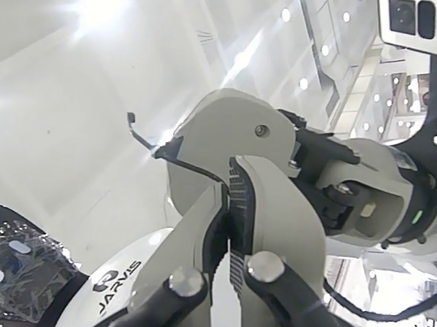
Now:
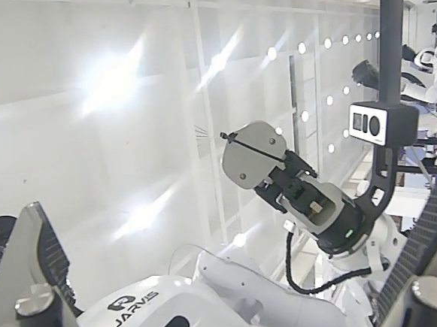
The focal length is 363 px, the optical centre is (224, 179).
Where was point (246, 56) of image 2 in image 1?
out of view
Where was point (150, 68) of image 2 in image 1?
out of view
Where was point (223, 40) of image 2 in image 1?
out of view
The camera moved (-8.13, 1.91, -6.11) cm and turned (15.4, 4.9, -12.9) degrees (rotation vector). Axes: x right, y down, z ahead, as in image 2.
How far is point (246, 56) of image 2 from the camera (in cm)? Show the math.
Same point in image 1: out of view, so can't triangulate
Estimated depth ~ 527.8 cm
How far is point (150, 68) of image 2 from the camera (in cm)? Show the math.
Same point in image 1: out of view, so can't triangulate
Estimated depth ~ 407.8 cm
